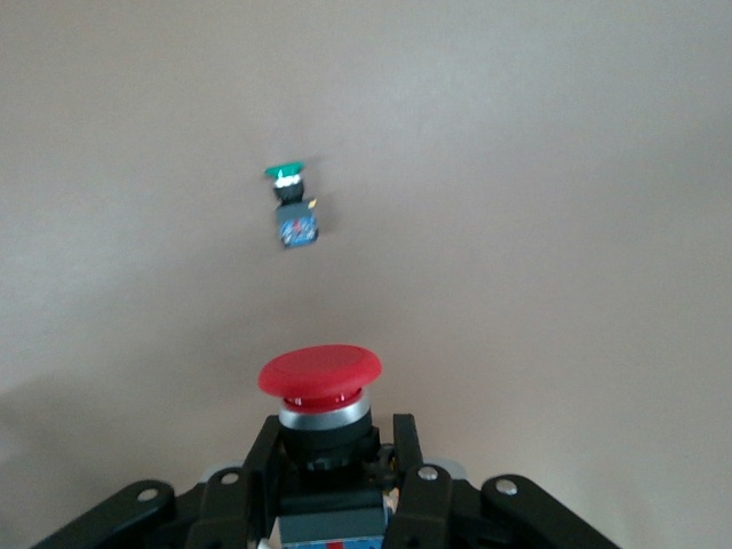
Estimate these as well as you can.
* **line length pixel (342, 406) to the red cap near (318, 374):** 12 mm.
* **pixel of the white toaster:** Not found.
